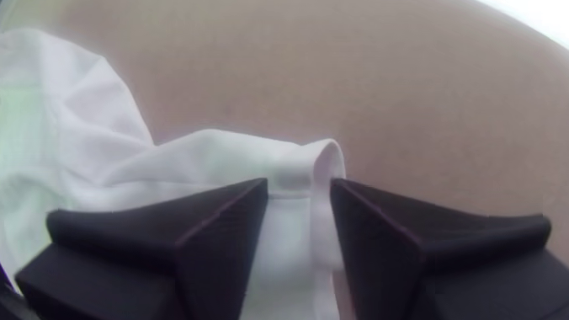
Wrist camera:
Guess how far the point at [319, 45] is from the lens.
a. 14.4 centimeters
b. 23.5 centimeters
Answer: a
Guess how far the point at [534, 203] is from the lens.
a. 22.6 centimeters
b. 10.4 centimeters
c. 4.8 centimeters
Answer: b
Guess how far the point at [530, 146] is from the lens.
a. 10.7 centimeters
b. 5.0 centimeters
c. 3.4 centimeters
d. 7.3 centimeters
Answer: a
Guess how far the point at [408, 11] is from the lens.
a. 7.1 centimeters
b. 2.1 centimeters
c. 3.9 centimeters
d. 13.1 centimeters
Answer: d
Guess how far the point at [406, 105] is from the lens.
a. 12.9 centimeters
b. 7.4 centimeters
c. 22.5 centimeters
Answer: a
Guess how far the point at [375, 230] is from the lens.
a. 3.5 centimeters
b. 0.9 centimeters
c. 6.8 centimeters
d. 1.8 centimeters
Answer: c
